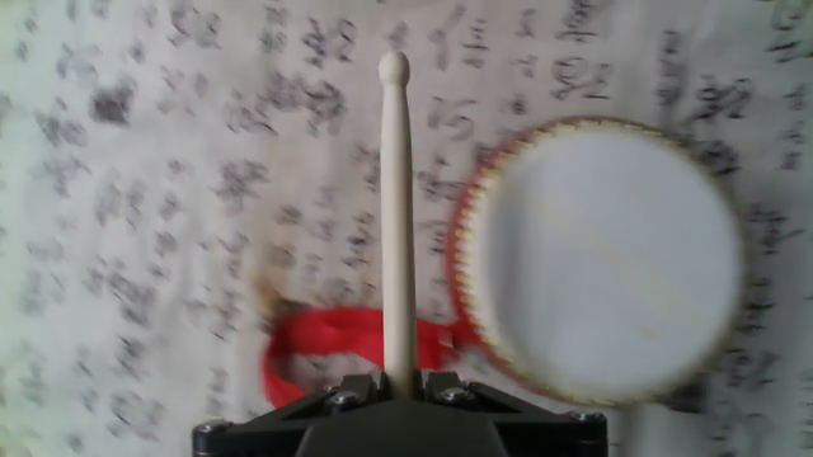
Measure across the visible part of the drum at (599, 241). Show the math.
Actual size ≈ 16.3 cm
Edge pixels: (562, 398), (628, 122)
Apparent size = sqrt((628 - 562)^2 + (398 - 122)^2) = 284 px
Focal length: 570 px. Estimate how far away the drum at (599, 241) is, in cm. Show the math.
Depth = focal length * actual size / apparent size = 570 * 16.3 / 284 = 32.7 cm
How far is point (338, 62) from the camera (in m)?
0.46
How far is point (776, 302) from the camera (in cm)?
42.8
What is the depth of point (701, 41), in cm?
42.9
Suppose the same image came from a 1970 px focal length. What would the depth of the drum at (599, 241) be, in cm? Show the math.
Depth = focal length * actual size / apparent size = 1970 * 16.3 / 284 = 113.1 cm
